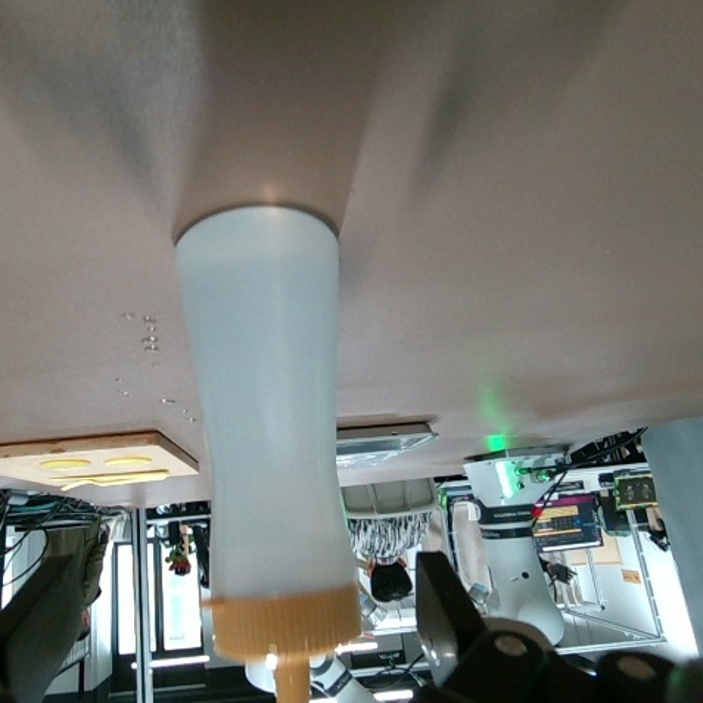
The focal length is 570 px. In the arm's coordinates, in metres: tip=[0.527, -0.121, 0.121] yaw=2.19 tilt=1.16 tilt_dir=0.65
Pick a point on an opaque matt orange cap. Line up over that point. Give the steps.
Opaque matt orange cap: at (270, 625)
Spot straight below the gripper: (228, 180)
Error right in the image ≈ 0.004 m
Error up in the image ≈ -0.025 m
Image right, in the arm's axes = (cos(yaw), sin(yaw)) = (cos(2.19), sin(2.19)) = (-0.580, 0.814)
Image up, in the arm's axes = (-sin(yaw), cos(yaw)) = (-0.814, -0.580)
Move = error right · image right + error up · image up = 0.004 · (-0.580, 0.814) + (-0.025) · (-0.814, -0.580) = (0.018, 0.018) m
Goal = tip + move = (0.527, -0.121) + (0.018, 0.018) = (0.545, -0.103) m
Length of the move = √(0.018² + 0.018²) = 0.025 m
Already lined up (within 0.02 m)? 0.025 ≥ 0.02, so no
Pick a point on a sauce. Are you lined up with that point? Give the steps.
Sauce: at (261, 436)
Spot straight below the gripper: (228, 180)
Error right in the image ≈ 0.005 m
Error up in the image ≈ -0.026 m
Image right, in the arm's axes = (cos(yaw), sin(yaw)) = (cos(2.19), sin(2.19)) = (-0.580, 0.814)
Image up, in the arm's axes = (-sin(yaw), cos(yaw)) = (-0.814, -0.580)
Move = error right · image right + error up · image up = 0.005 · (-0.580, 0.814) + (-0.026) · (-0.814, -0.580) = (0.018, 0.019) m
Goal = tip + move = (0.527, -0.121) + (0.018, 0.019) = (0.545, -0.102) m
Length of the move = √(0.018² + 0.019²) = 0.026 m
Lined up (within 0.02 m)? 0.026 ≥ 0.02, so no
